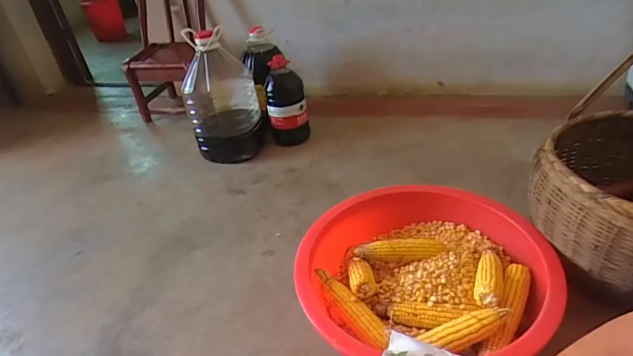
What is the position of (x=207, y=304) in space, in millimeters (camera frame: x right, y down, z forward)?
(-268, 309, 995)

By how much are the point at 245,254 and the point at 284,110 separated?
589 mm

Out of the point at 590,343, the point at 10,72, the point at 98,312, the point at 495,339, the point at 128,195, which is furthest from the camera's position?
the point at 10,72

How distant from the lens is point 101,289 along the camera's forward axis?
107.2 centimetres

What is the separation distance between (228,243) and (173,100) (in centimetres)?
118.4

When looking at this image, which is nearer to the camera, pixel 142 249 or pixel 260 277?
pixel 260 277

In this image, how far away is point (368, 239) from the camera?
1075 millimetres

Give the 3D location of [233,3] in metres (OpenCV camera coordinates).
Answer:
(-0.347, -0.728, 1.692)

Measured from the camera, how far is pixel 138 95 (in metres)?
1.82

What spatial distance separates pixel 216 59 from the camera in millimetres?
1383

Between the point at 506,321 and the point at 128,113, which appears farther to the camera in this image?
the point at 128,113

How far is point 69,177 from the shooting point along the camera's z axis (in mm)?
1603

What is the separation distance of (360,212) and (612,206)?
52.7 cm

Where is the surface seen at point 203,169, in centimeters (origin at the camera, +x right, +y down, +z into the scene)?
(-41.5, -3.0, 149.4)

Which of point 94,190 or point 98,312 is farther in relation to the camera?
point 94,190

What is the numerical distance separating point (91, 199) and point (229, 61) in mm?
676

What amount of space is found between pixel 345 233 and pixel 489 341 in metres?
0.43

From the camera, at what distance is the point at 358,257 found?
92.2cm

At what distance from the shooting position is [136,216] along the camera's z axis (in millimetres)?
1344

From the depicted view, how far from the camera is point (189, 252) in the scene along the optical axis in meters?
1.14

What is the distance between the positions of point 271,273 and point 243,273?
0.256 ft

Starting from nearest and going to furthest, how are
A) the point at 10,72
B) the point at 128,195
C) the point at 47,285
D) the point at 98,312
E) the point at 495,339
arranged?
the point at 495,339 → the point at 98,312 → the point at 47,285 → the point at 128,195 → the point at 10,72

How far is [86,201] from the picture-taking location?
1.40 m
